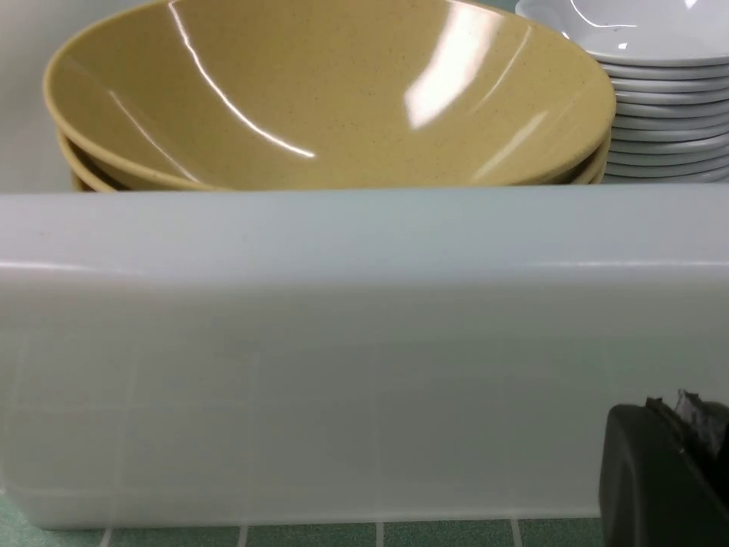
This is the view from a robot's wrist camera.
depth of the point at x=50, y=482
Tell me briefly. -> Approximately 22.2 centimetres.
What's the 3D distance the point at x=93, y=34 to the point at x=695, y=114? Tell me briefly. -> About 26.4 centimetres, straight-line.
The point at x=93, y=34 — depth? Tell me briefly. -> Roughly 29.2 centimetres from the viewpoint.
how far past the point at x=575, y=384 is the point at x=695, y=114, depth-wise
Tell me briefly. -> 15.0 centimetres, approximately.
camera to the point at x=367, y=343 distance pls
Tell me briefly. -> Approximately 14.4 centimetres.
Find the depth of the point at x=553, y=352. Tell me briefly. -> It's roughly 14.5 centimetres from the lens.
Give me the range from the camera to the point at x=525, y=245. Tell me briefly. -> 13.3 centimetres, roughly.
